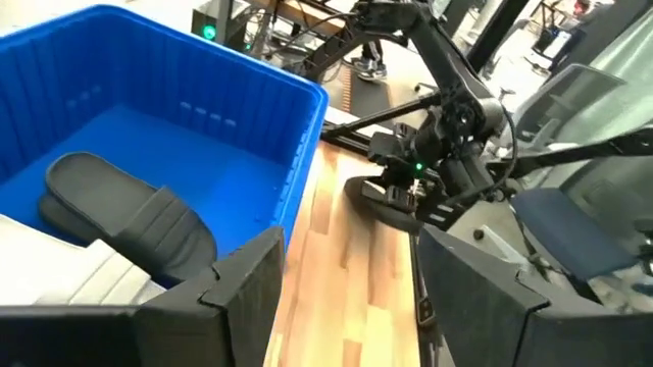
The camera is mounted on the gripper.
Prompt: Which direction along the image's vertical axis must the gripper shift to point at the white slide at <55, 273>?
Response: down

Prompt: Is the gripper more to the left than the black slide at <98, 204> is?
Response: no

Prompt: In a straight line, how far is the strap at <153, 239> from the fingertips? Report lengths in cm. Just the number.
Response: 37.5

Prompt: How far must the arm move sideways so the gripper is aligned with the white slide at <55, 273>? Report lengths in cm.
Response: left: 29.5

Prompt: Ignoring left-right and up-down, how far ahead of the fingers along the tool axis is the black slide at <98, 204>? Report lengths in cm. Just the number.
Response: 28.1

Prompt: In the direction the gripper is pointing, how far off is the white slide at <55, 273>? Report lengths in cm. Just the number.
Response: 19.2

